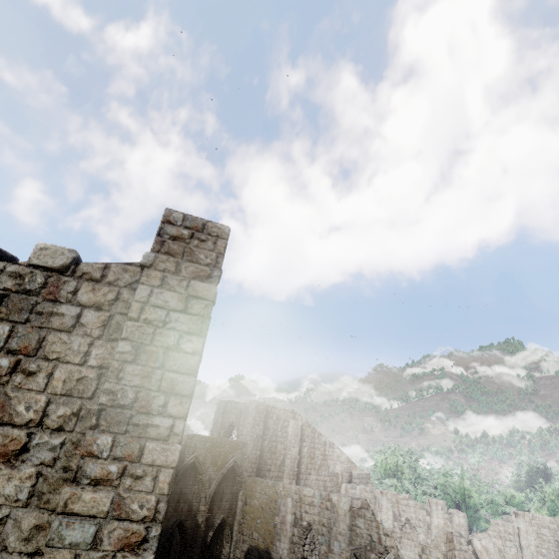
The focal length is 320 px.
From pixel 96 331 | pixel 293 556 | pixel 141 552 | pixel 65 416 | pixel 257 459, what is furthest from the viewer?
pixel 257 459

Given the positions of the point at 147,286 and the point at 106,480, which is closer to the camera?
the point at 106,480

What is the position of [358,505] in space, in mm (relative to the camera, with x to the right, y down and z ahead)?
(4777, 13677, 18684)

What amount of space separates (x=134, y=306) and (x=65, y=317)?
1108 mm

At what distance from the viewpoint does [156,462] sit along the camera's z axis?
4.45 meters

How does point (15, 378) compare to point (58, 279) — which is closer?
point (15, 378)

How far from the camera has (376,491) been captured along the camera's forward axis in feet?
103

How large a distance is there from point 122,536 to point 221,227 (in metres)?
5.09

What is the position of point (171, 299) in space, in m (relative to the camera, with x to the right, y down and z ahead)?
(-1.88, 0.37, 5.53)

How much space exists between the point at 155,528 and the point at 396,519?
3409 cm

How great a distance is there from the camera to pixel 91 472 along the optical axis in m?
4.22

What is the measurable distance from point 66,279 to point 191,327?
2.30 meters

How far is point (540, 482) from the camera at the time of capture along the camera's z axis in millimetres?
31071

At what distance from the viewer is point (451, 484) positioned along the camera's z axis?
116ft

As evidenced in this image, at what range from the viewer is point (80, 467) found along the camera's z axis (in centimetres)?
421

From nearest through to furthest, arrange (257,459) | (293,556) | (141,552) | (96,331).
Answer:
(141,552) < (96,331) < (293,556) < (257,459)

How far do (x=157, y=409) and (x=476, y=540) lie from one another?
107ft

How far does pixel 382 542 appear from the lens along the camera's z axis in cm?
1708

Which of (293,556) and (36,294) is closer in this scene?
(36,294)

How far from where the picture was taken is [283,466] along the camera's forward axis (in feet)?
94.6

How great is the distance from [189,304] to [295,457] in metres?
29.4

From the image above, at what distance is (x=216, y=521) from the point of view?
74.5 feet

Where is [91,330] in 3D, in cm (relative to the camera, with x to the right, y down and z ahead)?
(-311, 86, 523)
